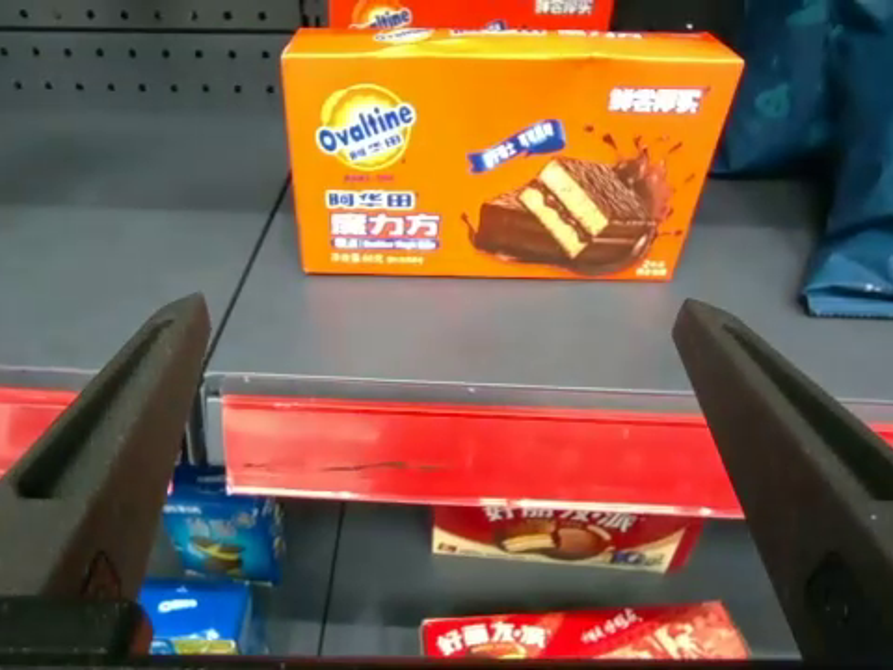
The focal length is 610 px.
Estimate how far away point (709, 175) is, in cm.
39.2
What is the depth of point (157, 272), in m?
0.30
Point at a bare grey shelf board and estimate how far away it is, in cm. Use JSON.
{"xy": [402, 585], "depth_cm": 62.8}
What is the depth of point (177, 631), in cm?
45.8
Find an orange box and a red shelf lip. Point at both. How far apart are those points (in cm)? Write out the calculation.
Orange box: at (503, 149), depth ~ 26.1 cm
Red shelf lip: at (313, 447), depth ~ 24.3 cm
Gap in the image plane ~ 14.7 cm
Depth gap = 26.1 - 24.3 = 1.8 cm
Straight-line distance = sqrt(gap in the image plane**2 + depth gap**2) = sqrt(14.7**2 + 1.8**2) = 14.8 cm
